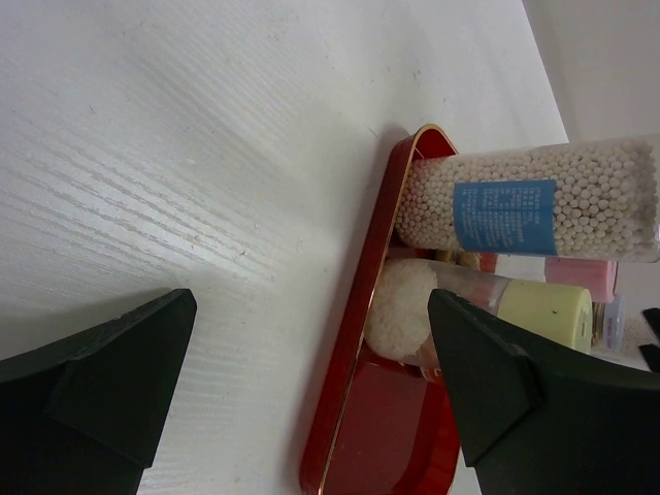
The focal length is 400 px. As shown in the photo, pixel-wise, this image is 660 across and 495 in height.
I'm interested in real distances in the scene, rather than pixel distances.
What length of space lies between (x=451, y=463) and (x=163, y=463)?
230 mm

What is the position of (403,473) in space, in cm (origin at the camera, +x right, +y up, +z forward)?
(5.9, -16.0, 29.0)

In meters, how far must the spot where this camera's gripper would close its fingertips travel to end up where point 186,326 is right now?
0.046

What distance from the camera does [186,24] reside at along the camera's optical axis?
5.91 inches

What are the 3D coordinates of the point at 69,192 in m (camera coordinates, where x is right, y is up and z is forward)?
(-0.079, 0.019, 0.125)

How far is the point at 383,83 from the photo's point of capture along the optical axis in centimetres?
24.4

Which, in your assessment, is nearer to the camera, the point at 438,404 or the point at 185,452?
the point at 185,452

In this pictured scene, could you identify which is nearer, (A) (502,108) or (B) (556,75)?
(A) (502,108)

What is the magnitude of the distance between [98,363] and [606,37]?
0.595 m

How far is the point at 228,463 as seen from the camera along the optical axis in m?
0.175

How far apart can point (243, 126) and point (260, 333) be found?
9.2 cm

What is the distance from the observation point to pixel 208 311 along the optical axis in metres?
0.164

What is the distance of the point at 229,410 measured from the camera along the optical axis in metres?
0.174

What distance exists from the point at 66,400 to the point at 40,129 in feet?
0.272

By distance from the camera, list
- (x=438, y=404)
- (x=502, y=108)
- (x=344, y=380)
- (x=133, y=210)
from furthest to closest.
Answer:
(x=502, y=108) > (x=438, y=404) > (x=344, y=380) > (x=133, y=210)

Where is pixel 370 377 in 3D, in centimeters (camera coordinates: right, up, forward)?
(3.0, -7.8, 25.0)

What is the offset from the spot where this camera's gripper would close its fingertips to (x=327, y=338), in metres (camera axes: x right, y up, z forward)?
(0.008, -0.030, 0.069)

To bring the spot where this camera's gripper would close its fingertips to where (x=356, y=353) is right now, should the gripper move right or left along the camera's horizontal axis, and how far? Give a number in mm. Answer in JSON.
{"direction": "right", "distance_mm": 22}

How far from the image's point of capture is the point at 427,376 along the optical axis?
28.2cm

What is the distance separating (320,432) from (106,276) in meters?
0.127

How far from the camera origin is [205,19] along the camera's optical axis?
0.156 meters

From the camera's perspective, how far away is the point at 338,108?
21.6 centimetres

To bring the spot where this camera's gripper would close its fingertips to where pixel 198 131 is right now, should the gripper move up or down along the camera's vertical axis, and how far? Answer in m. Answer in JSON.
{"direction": "up", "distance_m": 0.064}

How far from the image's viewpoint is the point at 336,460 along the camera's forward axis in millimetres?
229

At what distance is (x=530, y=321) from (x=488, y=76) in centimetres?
27.3

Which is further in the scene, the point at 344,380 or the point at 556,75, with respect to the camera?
the point at 556,75

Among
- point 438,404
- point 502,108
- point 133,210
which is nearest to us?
point 133,210
